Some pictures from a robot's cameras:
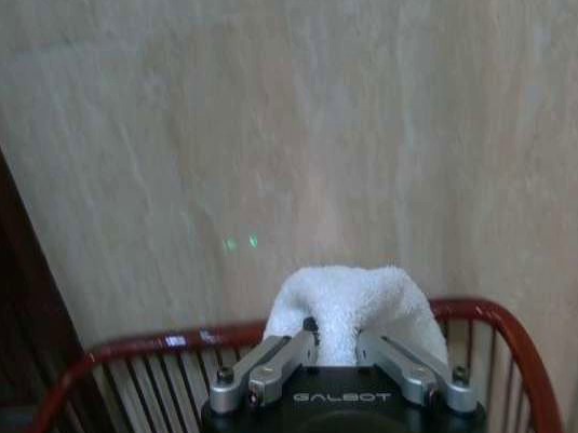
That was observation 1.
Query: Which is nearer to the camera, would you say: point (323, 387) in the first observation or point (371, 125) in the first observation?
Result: point (323, 387) in the first observation
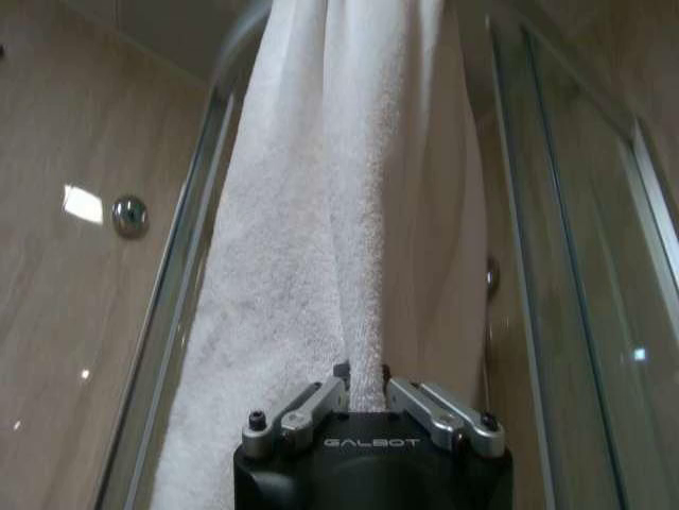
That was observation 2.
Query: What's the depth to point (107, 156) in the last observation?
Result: about 103.6 centimeters
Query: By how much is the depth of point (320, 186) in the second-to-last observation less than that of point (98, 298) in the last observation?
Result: 63.6 centimeters
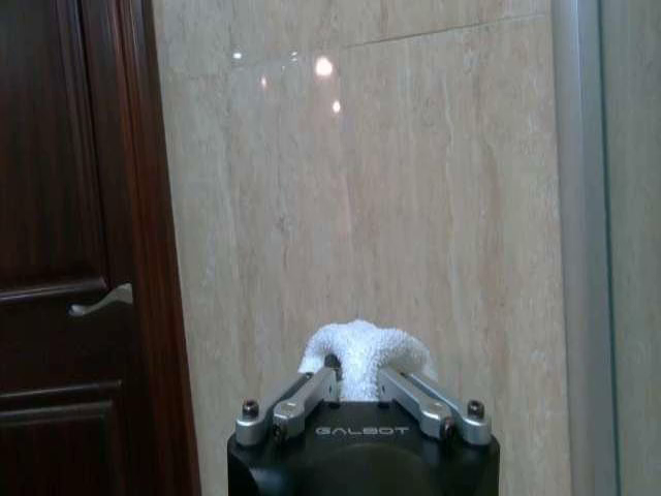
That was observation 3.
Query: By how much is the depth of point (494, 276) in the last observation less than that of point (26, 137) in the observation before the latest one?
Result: 52.0 centimeters
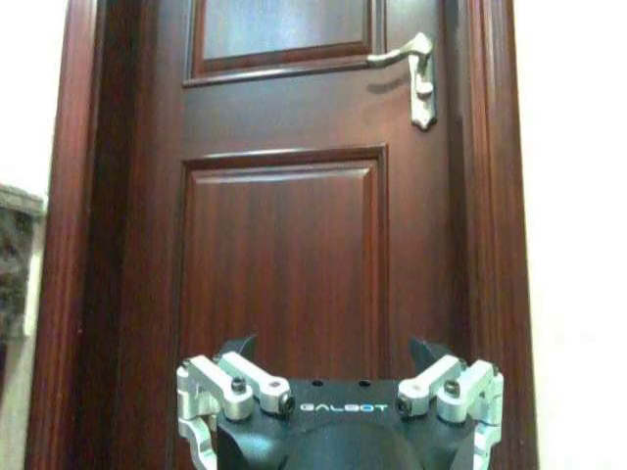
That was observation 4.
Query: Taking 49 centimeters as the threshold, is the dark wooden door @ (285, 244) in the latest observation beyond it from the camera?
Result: yes
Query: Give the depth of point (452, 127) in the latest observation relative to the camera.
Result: about 59.5 centimeters
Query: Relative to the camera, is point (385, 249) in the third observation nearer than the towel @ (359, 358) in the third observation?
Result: no
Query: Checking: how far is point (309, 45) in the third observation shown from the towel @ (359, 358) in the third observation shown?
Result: about 36.1 centimeters
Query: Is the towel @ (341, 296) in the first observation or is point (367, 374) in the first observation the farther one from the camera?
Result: the towel @ (341, 296) in the first observation
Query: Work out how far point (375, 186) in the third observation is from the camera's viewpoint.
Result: about 43.4 centimeters
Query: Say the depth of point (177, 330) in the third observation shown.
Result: about 45.4 centimeters
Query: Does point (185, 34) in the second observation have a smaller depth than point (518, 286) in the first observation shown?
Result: no
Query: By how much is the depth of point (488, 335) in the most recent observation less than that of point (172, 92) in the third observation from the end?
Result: 72.6 centimeters
